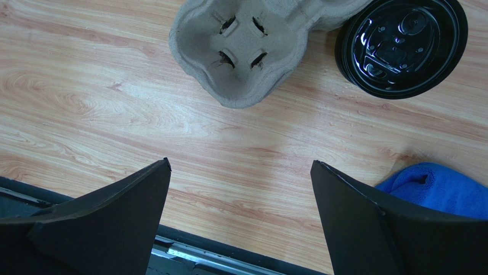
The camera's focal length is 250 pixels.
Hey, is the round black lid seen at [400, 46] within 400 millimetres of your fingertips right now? yes
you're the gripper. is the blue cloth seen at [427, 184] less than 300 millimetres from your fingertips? yes
